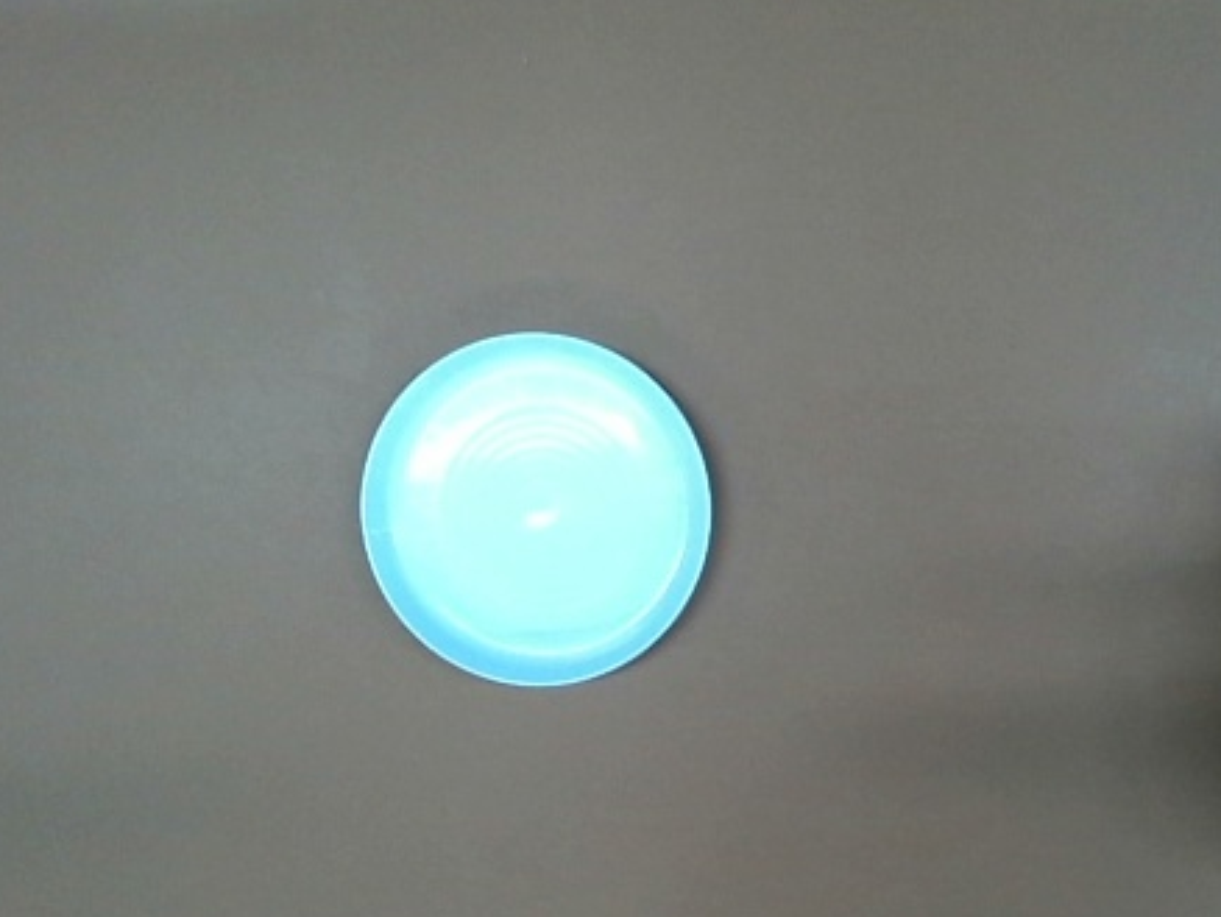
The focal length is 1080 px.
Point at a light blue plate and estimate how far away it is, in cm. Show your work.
Pixel: (536, 508)
Edge pixels: (536, 335), (536, 684)
Size in pixels = 684 - 335 = 349 px
True size ≈ 18.4 cm
Depth = focal length * true size / size in pixels = 1080 * 18.4 / 349 = 56.9 cm
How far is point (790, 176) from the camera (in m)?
0.56
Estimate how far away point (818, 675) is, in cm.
59.1
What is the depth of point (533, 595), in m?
0.58
